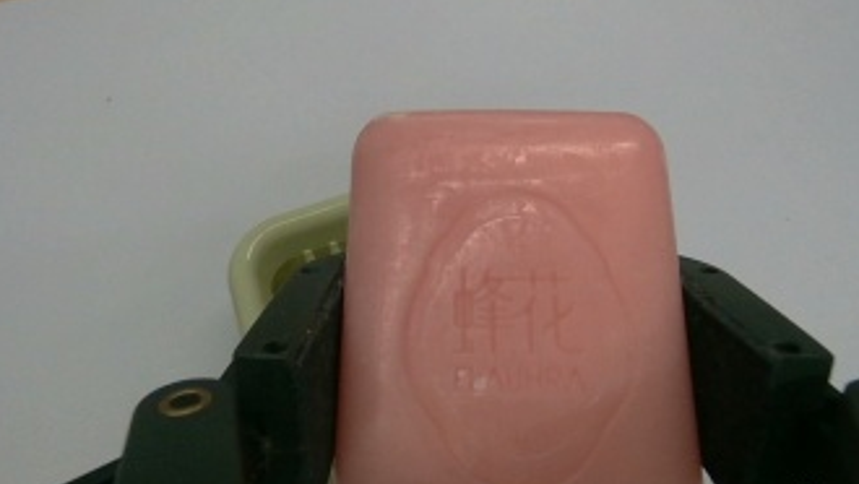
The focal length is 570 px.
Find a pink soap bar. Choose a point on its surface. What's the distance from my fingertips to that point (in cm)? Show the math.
Where the fingertips would meet: at (490, 300), depth ≈ 11.4 cm
Pink soap bar: at (516, 456), depth ≈ 6.9 cm
Forward = object depth − fingertip depth = 6.9 − 11.4 = -4.5 cm
Right of the fingertips ≈ -0.1 cm
Down from the fingertips ≈ 1.6 cm
Distance = √(forward² + right² + down²) = √((-4.5)² + (-0.1)² + 1.6²) = 4.8 cm
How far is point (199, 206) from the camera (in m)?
0.220
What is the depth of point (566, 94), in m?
0.255
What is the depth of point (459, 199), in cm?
7.9
